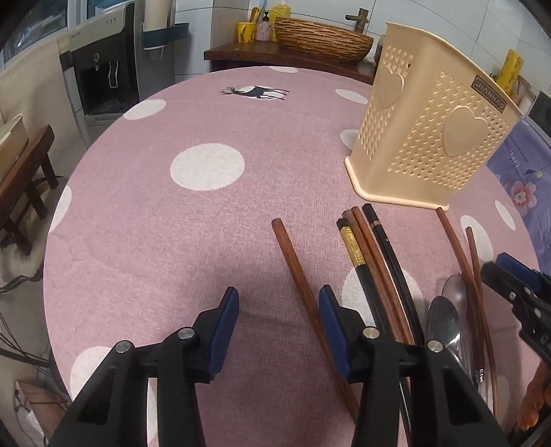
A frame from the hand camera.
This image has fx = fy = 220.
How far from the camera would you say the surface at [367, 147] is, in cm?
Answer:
approx. 17.8 cm
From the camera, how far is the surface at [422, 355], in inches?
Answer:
approx. 2.3 in
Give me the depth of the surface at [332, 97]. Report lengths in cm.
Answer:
approx. 34.8 cm
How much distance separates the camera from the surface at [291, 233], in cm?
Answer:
approx. 16.0 cm
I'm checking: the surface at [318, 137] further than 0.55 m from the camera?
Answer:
no
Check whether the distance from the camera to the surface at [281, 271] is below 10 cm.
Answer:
no
